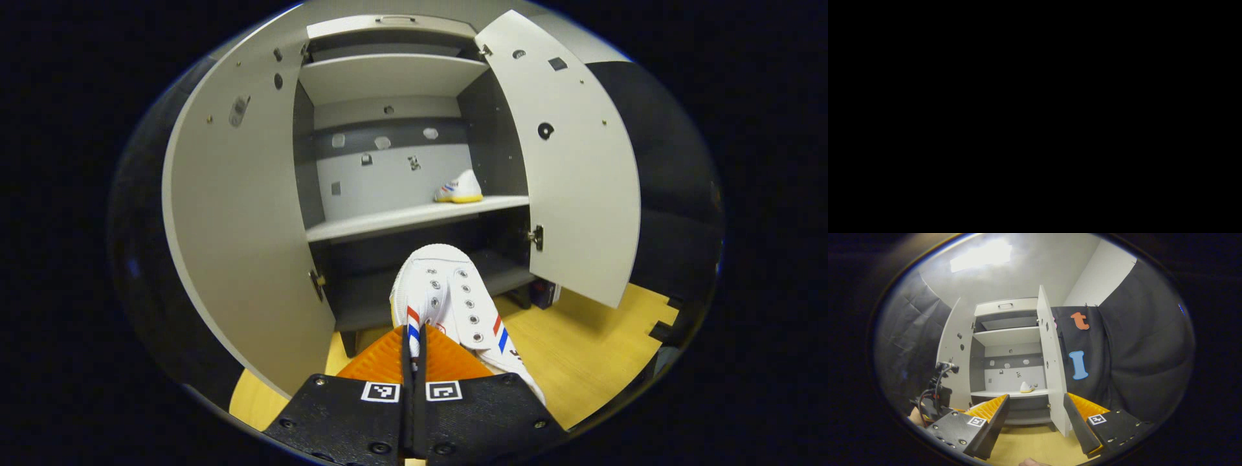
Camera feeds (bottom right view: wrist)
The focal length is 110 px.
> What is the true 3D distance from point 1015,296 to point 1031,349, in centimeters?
182.0
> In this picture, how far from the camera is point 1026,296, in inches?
79.8
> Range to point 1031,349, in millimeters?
912
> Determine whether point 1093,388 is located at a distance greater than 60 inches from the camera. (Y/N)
N
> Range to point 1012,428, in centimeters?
54.6
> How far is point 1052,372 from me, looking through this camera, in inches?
15.9
